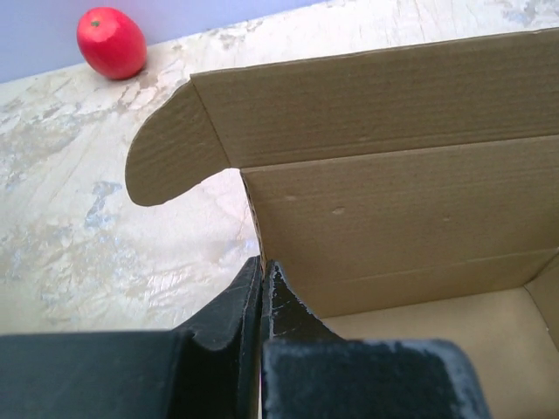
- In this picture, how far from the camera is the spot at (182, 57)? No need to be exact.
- 452 mm
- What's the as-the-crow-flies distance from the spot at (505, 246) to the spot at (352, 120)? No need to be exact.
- 134 mm
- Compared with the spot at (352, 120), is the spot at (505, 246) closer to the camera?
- no
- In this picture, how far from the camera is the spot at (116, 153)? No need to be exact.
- 369 mm
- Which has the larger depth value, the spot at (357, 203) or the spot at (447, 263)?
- the spot at (447, 263)
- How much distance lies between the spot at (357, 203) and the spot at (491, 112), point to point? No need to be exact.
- 62 mm
